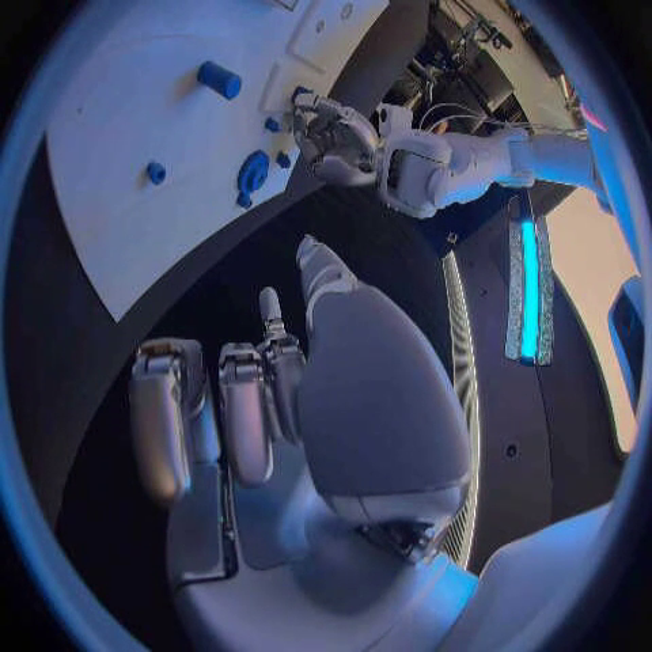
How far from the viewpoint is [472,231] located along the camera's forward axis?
201.3 cm

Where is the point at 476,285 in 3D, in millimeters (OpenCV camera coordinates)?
(1755, -361, 1616)

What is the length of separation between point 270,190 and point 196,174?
21.2cm

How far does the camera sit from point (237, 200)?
0.818 feet

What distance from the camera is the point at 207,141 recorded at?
0.410 feet

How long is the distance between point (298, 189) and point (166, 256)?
0.409 meters

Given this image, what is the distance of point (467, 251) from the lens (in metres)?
1.961

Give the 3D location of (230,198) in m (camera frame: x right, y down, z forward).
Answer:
(-0.138, -0.154, 0.233)

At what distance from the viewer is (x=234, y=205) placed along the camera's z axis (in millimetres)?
253

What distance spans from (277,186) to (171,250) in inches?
9.90

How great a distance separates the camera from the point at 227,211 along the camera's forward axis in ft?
0.806

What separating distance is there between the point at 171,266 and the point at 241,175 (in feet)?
0.471

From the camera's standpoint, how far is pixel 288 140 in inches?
9.94

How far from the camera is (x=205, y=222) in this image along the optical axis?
0.214m

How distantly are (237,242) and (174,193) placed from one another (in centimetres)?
24.5

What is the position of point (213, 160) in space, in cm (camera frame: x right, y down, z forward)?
(-12.1, -14.9, 15.4)

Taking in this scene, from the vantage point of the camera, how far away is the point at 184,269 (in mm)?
241
